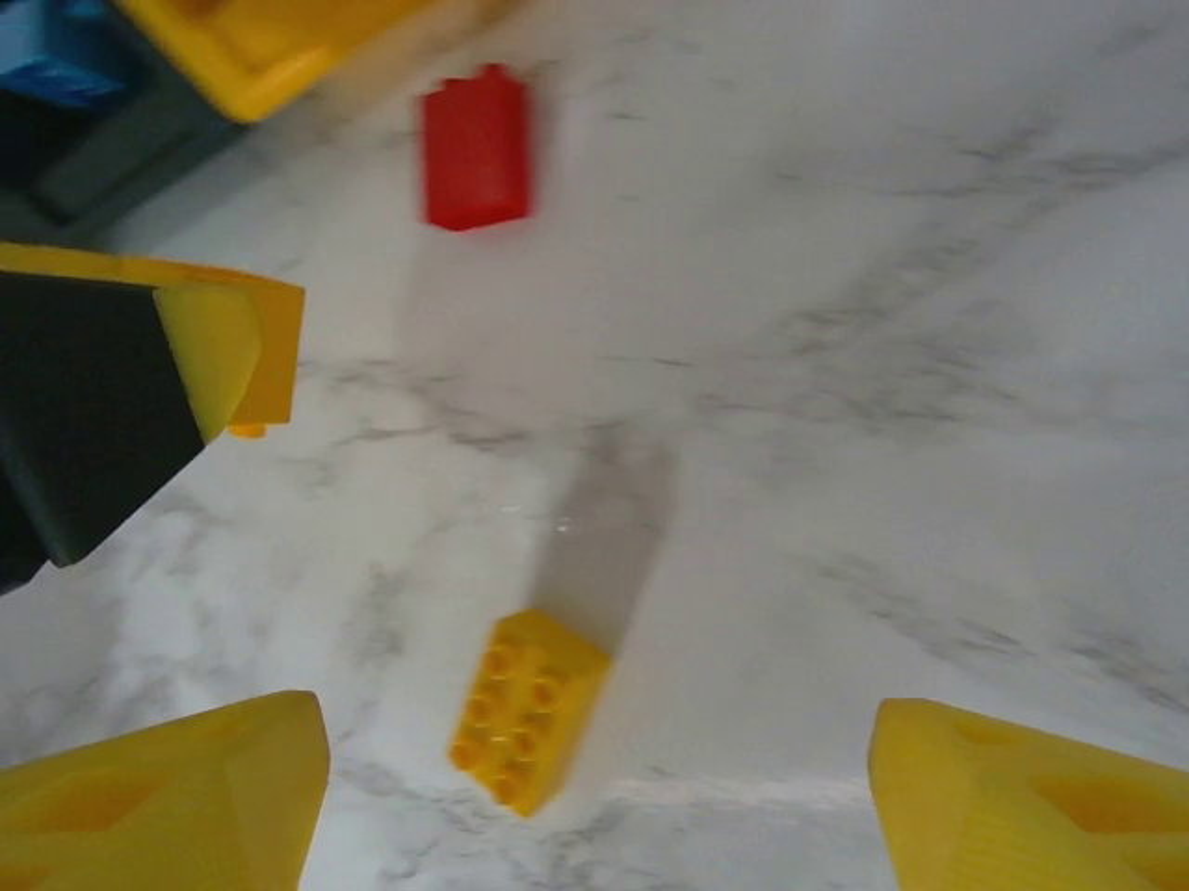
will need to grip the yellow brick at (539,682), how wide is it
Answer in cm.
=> 3.2cm
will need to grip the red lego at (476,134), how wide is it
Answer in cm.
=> 3.2cm
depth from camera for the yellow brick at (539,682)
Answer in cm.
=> 19.5cm
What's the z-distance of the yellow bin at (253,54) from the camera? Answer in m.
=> 0.219m
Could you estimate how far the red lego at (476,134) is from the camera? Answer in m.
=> 0.206m
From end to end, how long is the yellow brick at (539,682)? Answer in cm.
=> 5.1cm
